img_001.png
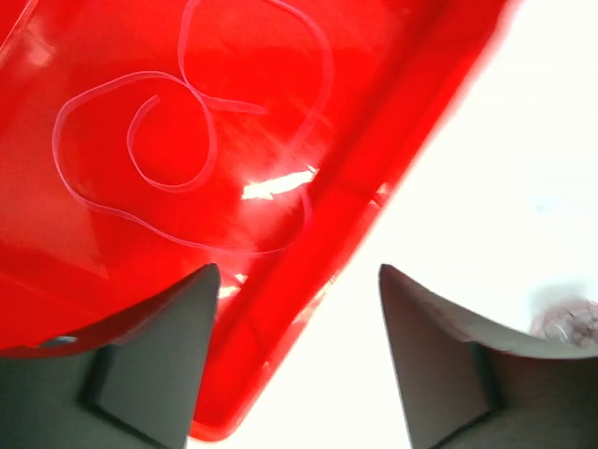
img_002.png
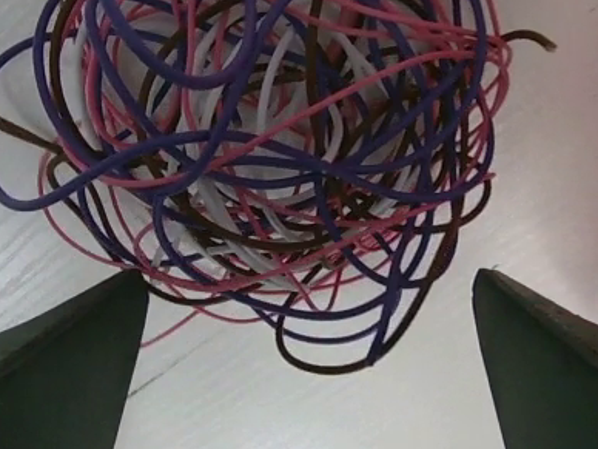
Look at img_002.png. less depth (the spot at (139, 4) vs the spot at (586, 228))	spot at (139, 4)
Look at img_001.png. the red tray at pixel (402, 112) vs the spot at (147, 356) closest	spot at (147, 356)
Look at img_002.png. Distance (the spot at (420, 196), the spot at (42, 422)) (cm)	9.1
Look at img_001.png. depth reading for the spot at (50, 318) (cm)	29.8
